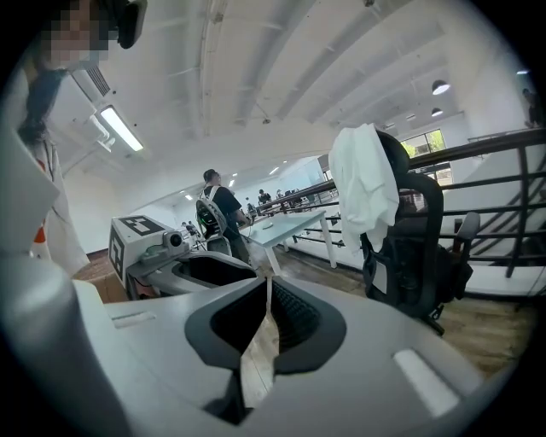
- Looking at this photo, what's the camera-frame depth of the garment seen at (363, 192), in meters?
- 0.296m from the camera.
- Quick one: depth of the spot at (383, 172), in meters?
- It's roughly 0.241m from the lens.
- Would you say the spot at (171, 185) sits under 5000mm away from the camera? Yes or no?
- Yes.
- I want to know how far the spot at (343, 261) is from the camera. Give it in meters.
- Estimated at 1.388m.
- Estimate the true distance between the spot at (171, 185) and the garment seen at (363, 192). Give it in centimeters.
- 414.3cm or so.
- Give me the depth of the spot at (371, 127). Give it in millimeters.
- 245mm from the camera.
